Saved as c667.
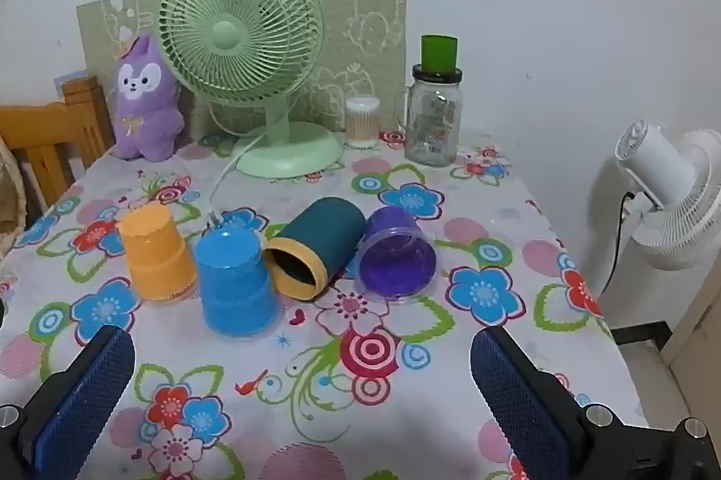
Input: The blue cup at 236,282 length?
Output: 96 mm
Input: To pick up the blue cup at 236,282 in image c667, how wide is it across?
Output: 55 mm
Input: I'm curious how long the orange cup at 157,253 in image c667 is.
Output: 92 mm
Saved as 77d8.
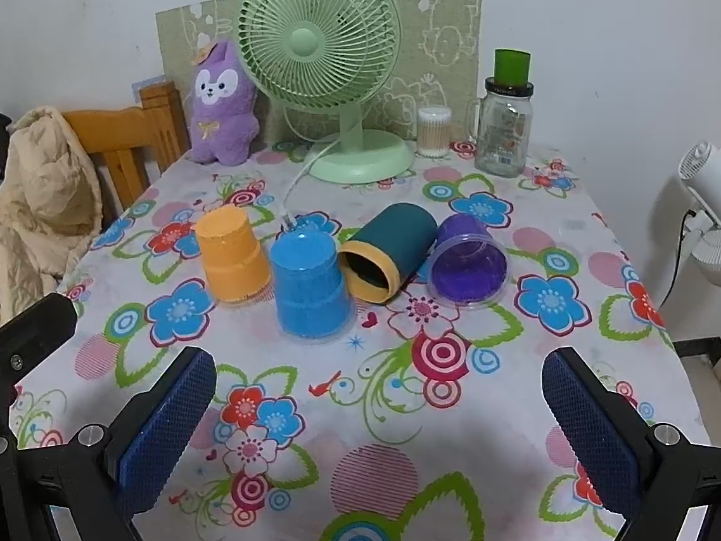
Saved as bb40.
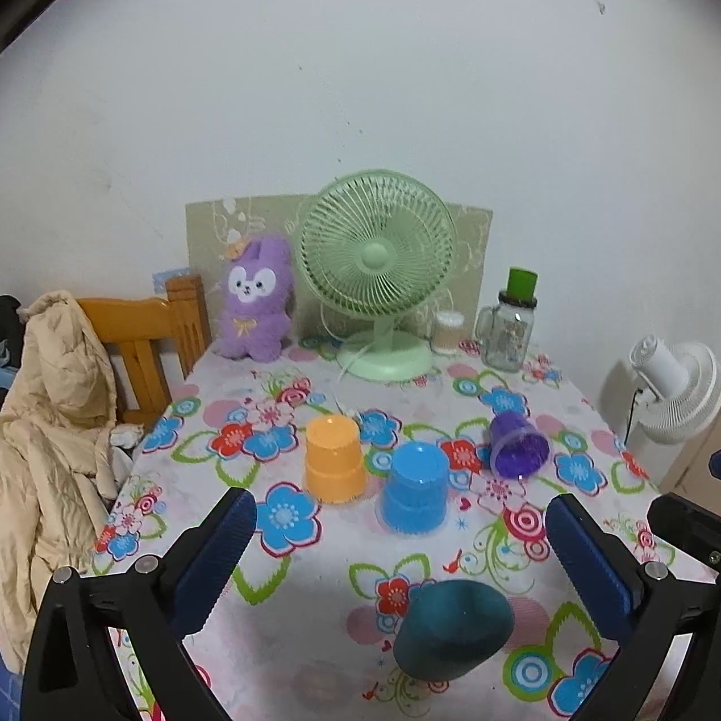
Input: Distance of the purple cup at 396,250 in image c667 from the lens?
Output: 368 mm
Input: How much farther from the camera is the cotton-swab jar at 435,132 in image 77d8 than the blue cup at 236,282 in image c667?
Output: 303 mm
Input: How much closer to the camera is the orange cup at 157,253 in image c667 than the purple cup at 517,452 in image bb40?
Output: 82 mm
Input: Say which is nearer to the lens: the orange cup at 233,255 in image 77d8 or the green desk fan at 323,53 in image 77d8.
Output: The orange cup
